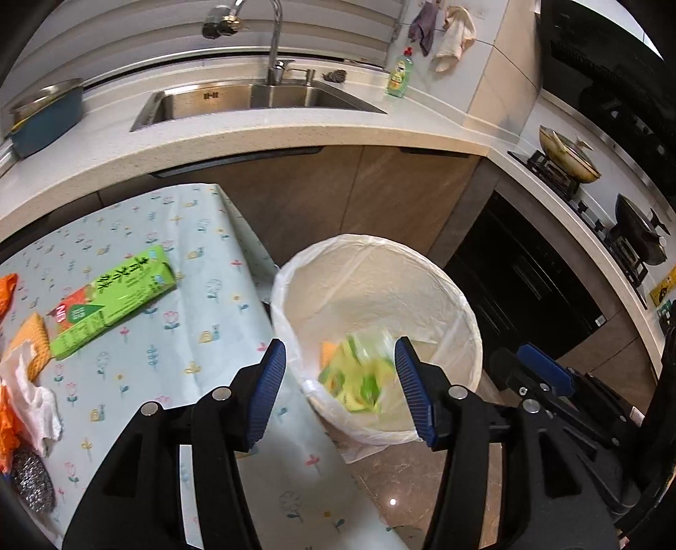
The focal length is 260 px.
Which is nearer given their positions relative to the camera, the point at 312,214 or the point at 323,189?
the point at 323,189

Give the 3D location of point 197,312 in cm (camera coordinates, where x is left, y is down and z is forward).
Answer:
(12.7, 3.4, 20.8)

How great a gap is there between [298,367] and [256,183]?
355mm

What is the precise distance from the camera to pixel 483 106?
2.312 feet

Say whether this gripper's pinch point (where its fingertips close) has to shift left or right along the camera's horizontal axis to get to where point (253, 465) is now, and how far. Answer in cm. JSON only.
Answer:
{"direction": "left", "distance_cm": 6.0}

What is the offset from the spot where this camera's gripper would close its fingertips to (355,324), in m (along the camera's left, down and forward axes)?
(-0.027, 0.048, 0.298)

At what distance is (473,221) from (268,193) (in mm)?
742

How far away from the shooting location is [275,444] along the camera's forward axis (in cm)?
15.4

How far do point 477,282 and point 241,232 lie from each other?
0.86m

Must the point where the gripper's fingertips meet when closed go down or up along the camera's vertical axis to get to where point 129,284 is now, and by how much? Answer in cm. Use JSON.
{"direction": "up", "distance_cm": 2.5}

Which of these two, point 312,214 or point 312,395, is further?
point 312,214

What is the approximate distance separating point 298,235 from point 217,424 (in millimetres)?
559

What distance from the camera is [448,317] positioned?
333 mm

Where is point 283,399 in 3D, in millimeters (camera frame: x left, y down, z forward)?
(42, 95, 179)

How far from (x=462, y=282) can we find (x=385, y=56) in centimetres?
107.3

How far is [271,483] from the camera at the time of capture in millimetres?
134

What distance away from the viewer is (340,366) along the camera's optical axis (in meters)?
0.39

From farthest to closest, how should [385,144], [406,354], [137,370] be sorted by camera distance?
1. [385,144]
2. [137,370]
3. [406,354]

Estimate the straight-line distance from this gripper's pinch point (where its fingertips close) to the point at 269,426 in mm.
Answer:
97

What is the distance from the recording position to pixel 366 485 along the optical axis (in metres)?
0.68

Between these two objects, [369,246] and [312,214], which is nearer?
[369,246]

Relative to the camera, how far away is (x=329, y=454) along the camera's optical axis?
158 mm

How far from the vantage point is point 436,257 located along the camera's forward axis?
1.06m

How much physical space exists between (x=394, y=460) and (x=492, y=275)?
2.523 ft

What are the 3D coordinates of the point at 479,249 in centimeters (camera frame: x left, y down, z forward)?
(-52.4, -9.3, 86.9)

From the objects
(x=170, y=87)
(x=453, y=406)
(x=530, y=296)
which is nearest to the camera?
(x=453, y=406)

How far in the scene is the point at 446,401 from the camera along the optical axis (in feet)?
0.24
